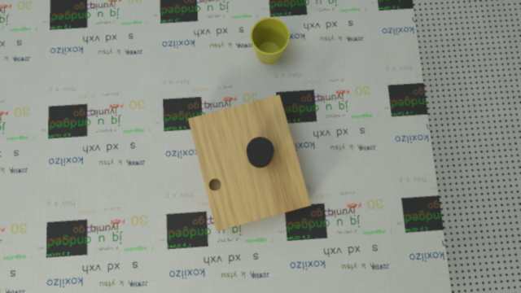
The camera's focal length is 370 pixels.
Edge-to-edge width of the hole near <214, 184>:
2.1 cm
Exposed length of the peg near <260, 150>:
6.3 cm
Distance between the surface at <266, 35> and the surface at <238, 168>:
27.1 cm
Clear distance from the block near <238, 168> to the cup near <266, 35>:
7.4 cm
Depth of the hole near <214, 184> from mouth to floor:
2.7 cm
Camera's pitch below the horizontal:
82°
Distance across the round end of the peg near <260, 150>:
4.3 cm
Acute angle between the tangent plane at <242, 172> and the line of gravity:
90°
